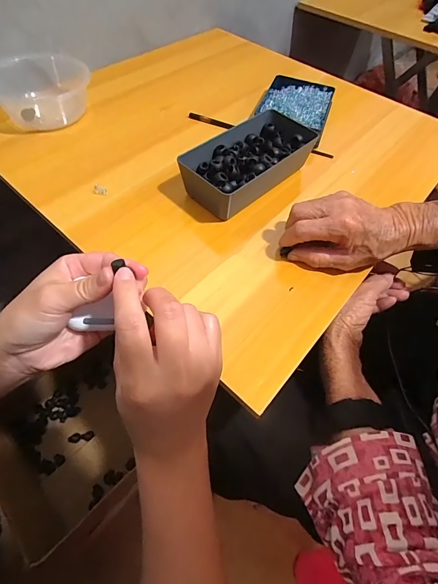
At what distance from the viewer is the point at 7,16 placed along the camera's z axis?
44.9cm

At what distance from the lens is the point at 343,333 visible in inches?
14.43

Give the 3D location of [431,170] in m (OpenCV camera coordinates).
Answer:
(0.318, -0.185, 0.480)

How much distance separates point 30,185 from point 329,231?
373 mm

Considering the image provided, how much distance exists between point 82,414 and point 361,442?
2.061 ft

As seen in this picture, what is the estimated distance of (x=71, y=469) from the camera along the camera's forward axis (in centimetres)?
69.8

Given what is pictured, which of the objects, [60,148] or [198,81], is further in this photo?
[198,81]

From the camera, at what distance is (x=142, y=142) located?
487 millimetres

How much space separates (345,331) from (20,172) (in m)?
0.450

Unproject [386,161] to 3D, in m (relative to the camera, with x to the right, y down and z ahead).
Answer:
(0.261, -0.207, 0.497)

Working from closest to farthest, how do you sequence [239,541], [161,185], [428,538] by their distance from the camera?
[428,538]
[161,185]
[239,541]

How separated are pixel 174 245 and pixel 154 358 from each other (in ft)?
0.667

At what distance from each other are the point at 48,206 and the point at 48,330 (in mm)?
225

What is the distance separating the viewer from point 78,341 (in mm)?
286

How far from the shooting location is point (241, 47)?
669mm

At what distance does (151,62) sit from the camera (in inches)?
23.57

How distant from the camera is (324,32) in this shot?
3.095ft

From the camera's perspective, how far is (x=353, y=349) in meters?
0.369

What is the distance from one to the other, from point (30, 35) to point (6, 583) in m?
0.719

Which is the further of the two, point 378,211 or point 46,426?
point 46,426

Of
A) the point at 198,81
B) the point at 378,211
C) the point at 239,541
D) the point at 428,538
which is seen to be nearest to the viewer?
the point at 428,538

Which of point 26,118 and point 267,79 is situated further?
point 267,79

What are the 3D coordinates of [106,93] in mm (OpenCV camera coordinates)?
(-192, -342, 539)
